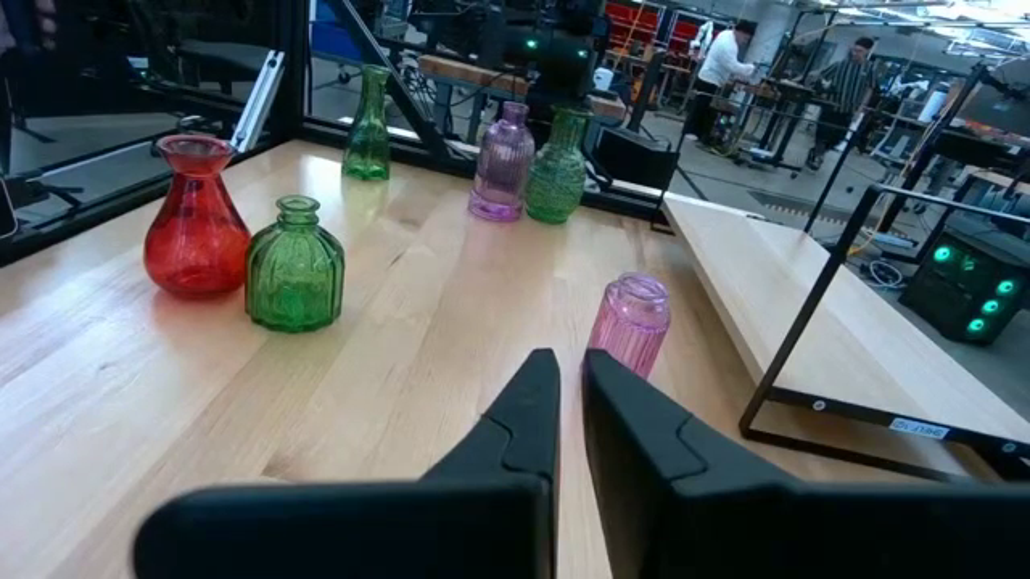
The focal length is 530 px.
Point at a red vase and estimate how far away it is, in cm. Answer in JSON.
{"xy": [198, 235], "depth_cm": 34.3}
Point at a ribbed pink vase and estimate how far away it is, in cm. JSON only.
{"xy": [613, 335], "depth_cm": 33.6}
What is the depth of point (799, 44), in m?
3.420
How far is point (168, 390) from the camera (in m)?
0.279
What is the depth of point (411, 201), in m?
0.592
